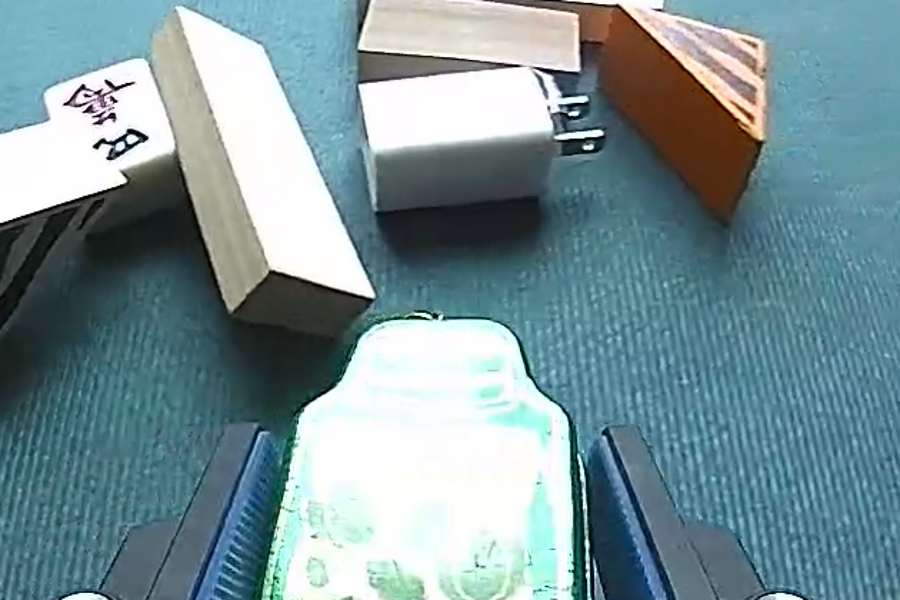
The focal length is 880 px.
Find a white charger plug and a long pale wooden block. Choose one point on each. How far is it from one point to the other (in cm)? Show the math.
White charger plug: pixel (452, 140), depth: about 19.8 cm
Long pale wooden block: pixel (285, 262), depth: about 16.8 cm
Offset in the image plane: about 4.2 cm
Depth offset = 19.8 - 16.8 = 3.0 cm
Distance = sqrt(offset in the image plane^2 + depth offset^2) = sqrt(4.2^2 + 3.0^2) = 5.2 cm
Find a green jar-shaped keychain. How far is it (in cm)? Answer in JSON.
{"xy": [427, 572], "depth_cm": 9.9}
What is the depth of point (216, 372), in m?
0.180
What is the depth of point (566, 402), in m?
0.179
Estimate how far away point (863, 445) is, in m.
0.173
